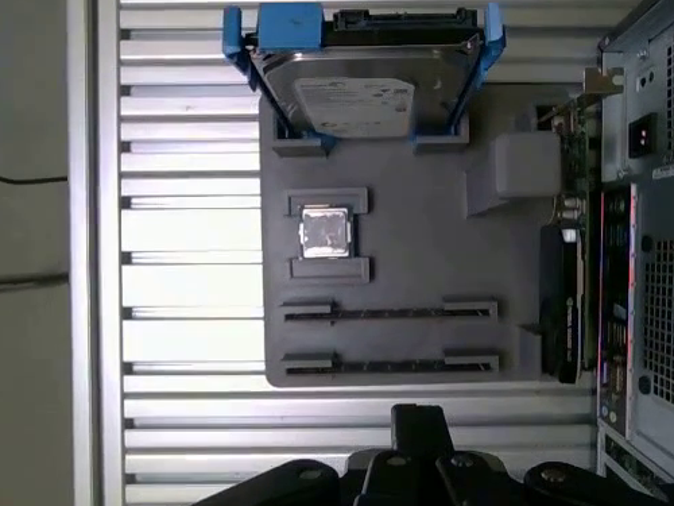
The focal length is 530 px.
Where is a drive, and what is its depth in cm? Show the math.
Pixel: (360, 88)
Opposite edges: (246, 74), (484, 74)
Apparent size = 484 − 246 = 238 px
Actual size ≈ 11.1 cm
Distance from the camera = focal length × actual size / apparent size = 530 × 11.1 / 238 = 24.7 cm
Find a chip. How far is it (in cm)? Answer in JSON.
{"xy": [325, 231], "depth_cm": 35.7}
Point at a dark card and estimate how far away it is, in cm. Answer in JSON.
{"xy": [564, 319], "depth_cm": 30.1}
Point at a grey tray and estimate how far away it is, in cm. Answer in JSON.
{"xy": [407, 265], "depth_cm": 36.8}
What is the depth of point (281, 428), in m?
0.378
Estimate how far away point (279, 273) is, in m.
0.366
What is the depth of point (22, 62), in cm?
114.6
